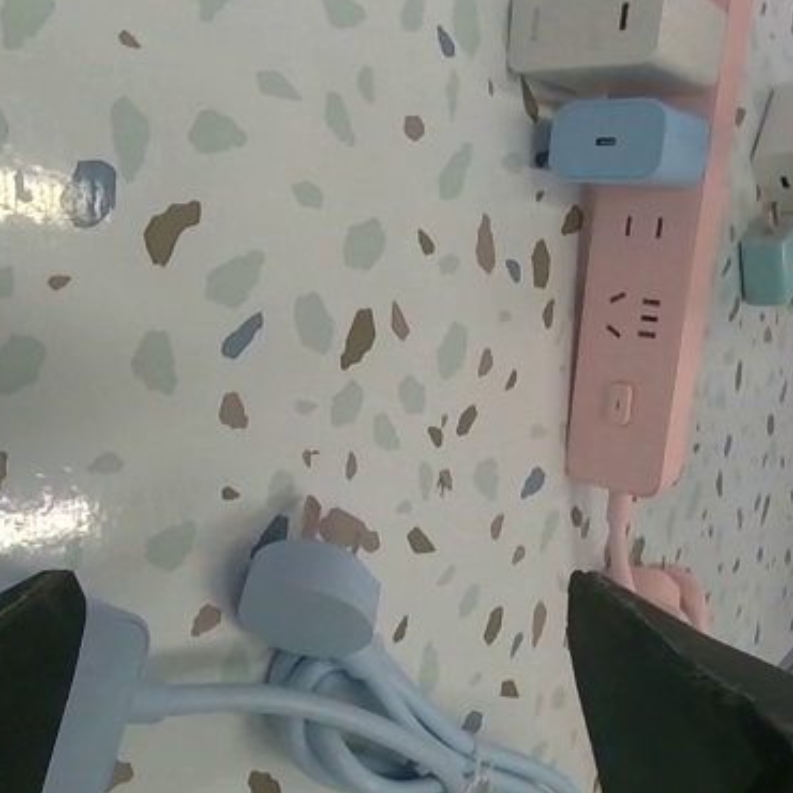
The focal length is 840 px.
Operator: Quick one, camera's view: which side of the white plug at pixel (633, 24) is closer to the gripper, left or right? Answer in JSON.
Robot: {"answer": "left"}
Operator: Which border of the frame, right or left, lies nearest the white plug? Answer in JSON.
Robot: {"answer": "right"}
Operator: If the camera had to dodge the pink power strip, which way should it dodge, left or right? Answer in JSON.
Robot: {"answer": "left"}
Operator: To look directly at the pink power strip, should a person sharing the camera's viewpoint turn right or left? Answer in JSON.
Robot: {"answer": "right"}
